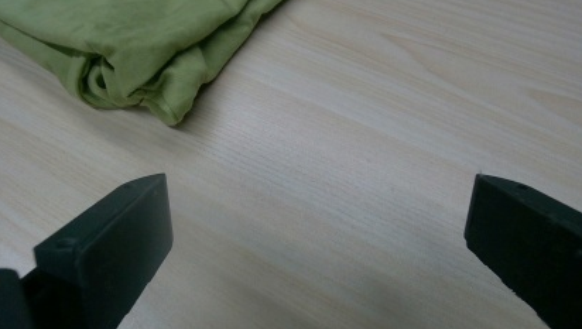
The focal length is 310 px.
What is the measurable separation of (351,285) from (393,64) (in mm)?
124

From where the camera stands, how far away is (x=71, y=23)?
129mm

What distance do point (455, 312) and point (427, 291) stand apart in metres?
0.012

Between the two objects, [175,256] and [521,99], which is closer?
[175,256]

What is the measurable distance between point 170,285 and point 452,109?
0.159m

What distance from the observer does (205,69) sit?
14.7 cm

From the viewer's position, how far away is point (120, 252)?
6.5cm

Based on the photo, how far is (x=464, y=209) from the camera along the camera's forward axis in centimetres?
13.6

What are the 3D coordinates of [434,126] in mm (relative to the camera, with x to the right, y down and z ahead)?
(73, -20, 157)

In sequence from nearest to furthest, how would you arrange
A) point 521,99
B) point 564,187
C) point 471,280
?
point 471,280
point 564,187
point 521,99

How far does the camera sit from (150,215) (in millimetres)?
76

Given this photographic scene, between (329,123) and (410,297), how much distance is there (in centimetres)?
8.5

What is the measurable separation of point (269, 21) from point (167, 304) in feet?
0.535

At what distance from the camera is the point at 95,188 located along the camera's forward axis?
0.446 feet

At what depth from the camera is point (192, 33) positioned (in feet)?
0.472

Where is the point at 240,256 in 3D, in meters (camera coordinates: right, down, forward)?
(-0.020, 0.037, 0.125)

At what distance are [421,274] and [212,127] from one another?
0.114 meters

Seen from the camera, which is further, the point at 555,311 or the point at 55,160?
the point at 55,160

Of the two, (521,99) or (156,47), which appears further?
(521,99)

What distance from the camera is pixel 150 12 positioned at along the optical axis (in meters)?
0.148

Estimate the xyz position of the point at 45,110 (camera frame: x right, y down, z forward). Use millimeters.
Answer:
(-125, -27, 155)

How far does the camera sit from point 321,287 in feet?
0.394

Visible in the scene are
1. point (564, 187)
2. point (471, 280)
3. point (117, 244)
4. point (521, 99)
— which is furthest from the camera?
point (521, 99)
